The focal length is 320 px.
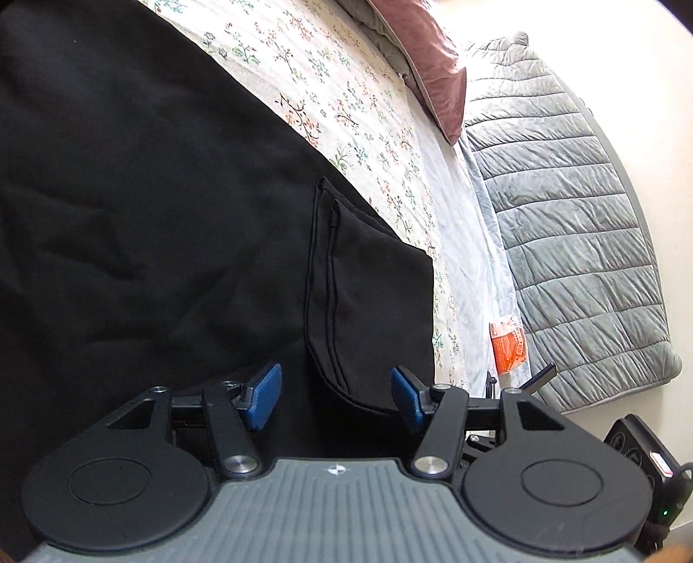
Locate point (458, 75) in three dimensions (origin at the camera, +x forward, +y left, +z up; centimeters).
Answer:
(72.5, -35.5, 64.0)

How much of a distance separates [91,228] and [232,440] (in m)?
0.09

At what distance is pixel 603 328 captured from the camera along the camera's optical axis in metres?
0.73

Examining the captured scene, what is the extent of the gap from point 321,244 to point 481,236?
0.83 metres

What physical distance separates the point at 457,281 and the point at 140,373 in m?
0.52

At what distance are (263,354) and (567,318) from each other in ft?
3.17

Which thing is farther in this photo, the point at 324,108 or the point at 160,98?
the point at 324,108

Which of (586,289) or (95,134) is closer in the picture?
(95,134)

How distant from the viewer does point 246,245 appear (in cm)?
15.5

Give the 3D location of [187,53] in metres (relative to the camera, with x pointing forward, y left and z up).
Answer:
(0.131, 0.087, 0.140)

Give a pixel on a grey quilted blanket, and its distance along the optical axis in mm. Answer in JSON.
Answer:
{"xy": [576, 225], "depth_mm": 829}

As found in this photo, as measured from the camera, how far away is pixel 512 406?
0.08 m

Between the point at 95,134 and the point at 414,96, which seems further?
the point at 414,96

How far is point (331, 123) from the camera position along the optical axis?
277 millimetres

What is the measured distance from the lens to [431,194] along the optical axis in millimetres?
532

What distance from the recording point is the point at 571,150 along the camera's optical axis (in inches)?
34.70

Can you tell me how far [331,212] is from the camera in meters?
0.22

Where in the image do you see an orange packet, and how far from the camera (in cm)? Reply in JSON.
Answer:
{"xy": [509, 341], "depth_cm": 66.1}

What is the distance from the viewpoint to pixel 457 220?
0.67m
